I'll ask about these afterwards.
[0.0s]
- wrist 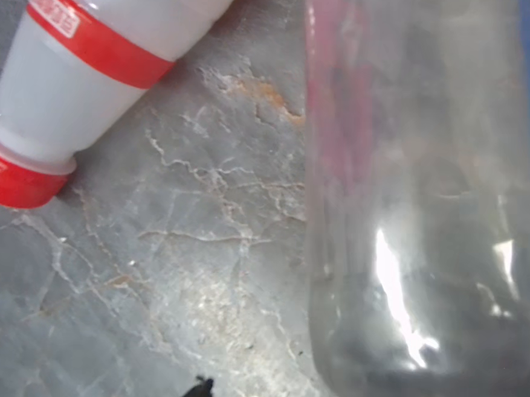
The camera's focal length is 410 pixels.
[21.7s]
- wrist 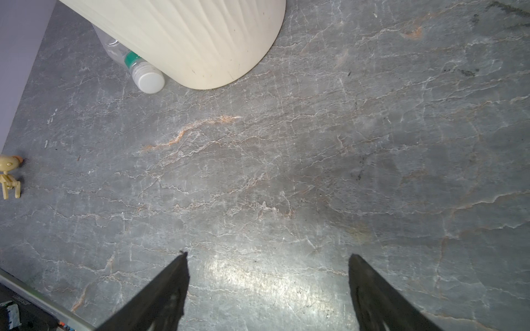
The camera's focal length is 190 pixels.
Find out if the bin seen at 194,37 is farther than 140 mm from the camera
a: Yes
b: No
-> a
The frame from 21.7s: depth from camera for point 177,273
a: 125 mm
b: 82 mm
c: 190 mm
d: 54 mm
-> b
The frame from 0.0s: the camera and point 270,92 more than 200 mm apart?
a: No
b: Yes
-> a
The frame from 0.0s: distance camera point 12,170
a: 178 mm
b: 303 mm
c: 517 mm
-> a
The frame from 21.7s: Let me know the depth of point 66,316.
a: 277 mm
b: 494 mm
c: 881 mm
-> a
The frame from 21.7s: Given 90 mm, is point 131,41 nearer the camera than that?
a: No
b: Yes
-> a
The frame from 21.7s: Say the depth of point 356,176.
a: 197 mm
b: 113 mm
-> a
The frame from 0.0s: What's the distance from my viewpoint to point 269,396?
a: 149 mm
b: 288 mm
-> a
